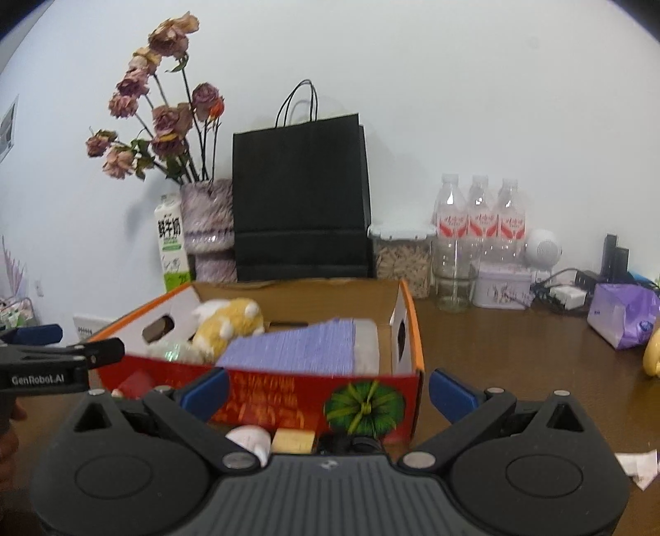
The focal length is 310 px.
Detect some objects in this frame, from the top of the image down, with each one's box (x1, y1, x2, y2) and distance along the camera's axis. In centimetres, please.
1. black paper bag: [233, 114, 372, 281]; 52.8 cm
2. clear plastic bottle: [431, 174, 479, 311]; 49.3 cm
3. clear plastic bottle: [467, 175, 497, 239]; 51.5 cm
4. flower vase: [181, 179, 236, 282]; 56.3 cm
5. clear plastic bottle: [494, 179, 526, 263]; 50.0 cm
6. clear plastic food container: [369, 226, 436, 298]; 51.5 cm
7. white storage box: [473, 263, 536, 310]; 46.5 cm
8. red cardboard box: [90, 280, 424, 442]; 20.7 cm
9. yellow plush toy: [192, 298, 265, 362]; 36.7 cm
10. purple folded cloth: [216, 319, 355, 376]; 28.3 cm
11. yellow sponge: [271, 428, 315, 454]; 22.0 cm

